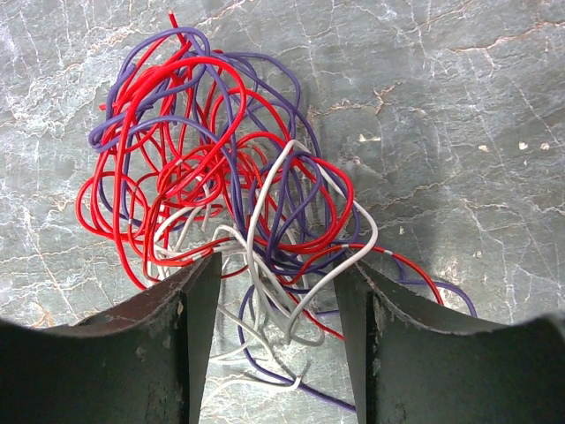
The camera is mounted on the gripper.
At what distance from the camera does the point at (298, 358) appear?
Close to 16.0 cm.
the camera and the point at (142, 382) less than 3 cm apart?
No.
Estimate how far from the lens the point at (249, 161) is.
15.4 cm or so.
